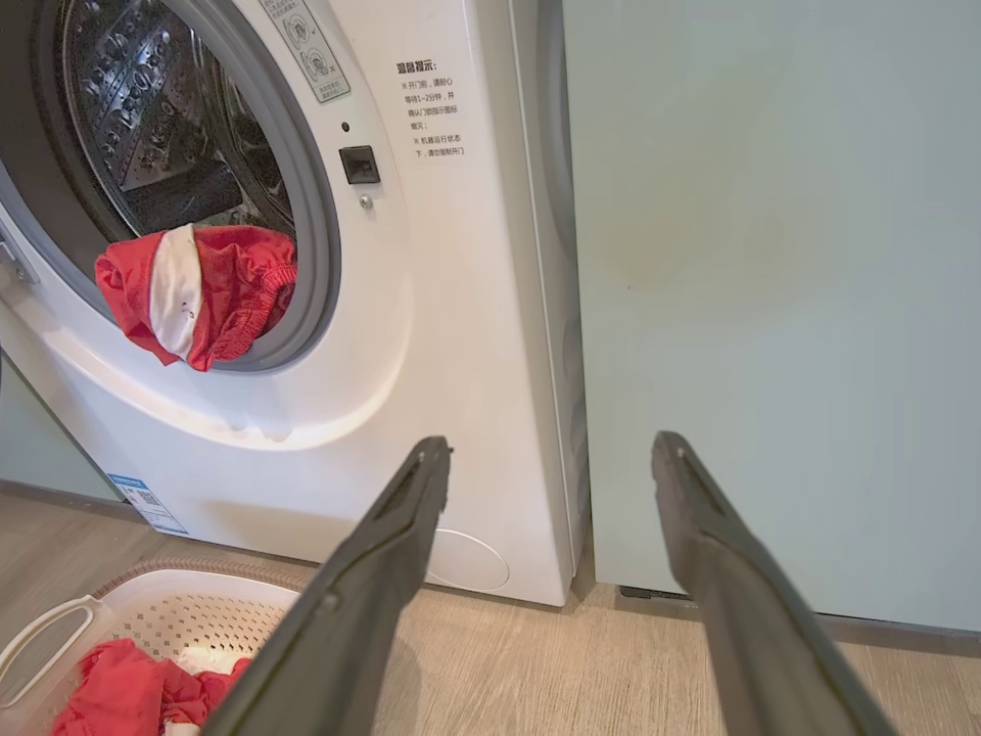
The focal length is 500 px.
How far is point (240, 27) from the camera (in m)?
0.274
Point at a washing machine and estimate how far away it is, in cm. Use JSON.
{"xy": [335, 121], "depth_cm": 29.4}
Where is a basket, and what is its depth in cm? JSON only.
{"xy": [181, 604], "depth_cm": 49.6}
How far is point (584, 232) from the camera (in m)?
0.286
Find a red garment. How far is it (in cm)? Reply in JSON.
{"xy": [194, 282], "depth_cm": 37.5}
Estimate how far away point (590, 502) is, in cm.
47.4
